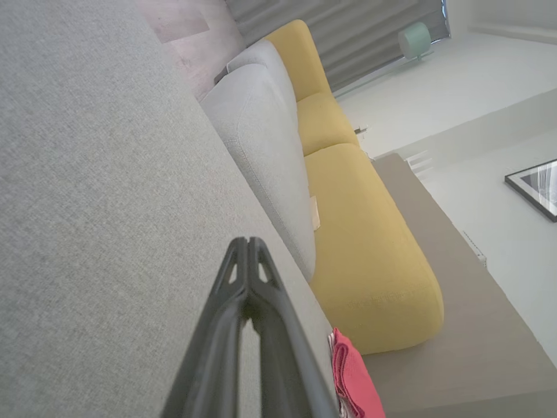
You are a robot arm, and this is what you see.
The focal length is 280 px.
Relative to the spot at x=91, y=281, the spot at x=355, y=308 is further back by 28.4 in.
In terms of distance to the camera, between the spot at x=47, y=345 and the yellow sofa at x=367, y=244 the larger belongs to the yellow sofa at x=367, y=244.
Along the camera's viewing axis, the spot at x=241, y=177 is 17.7 in out.
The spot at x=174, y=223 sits 9.0 in from the camera.
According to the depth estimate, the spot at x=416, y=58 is 129.5 in from the camera.
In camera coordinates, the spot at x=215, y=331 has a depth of 2.5 in.
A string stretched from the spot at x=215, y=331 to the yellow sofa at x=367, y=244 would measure 39.4 in.
